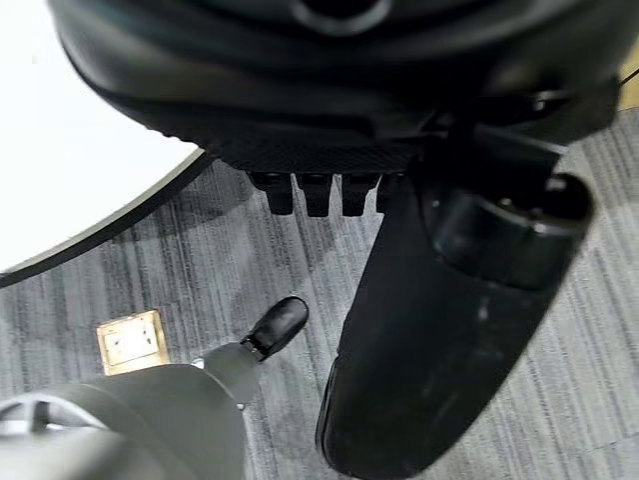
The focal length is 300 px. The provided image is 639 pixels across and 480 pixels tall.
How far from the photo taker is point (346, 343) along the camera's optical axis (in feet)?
0.23

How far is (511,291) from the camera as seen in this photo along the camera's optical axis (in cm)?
4.4

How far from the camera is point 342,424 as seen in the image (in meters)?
0.08

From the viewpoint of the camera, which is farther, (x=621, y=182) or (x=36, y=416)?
(x=621, y=182)

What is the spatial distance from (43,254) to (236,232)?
1.348 ft

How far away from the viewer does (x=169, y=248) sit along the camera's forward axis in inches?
24.78

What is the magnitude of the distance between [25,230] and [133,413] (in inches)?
7.23

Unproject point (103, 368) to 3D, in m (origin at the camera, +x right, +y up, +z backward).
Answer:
(-0.449, -0.232, -0.591)

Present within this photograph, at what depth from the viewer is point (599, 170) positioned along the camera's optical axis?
0.68 meters

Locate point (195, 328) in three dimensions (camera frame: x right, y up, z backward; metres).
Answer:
(-0.277, -0.157, -0.606)

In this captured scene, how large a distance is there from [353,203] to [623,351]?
2.578 feet

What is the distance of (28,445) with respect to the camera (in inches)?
4.74

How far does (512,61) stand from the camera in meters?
0.04

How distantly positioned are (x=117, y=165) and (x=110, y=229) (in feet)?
0.17

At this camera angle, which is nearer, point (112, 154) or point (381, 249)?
point (381, 249)

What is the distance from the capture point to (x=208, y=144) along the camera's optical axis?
0.07 meters

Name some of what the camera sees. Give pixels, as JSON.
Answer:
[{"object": "small floor box", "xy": [130, 340]}]

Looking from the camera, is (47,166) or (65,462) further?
(47,166)
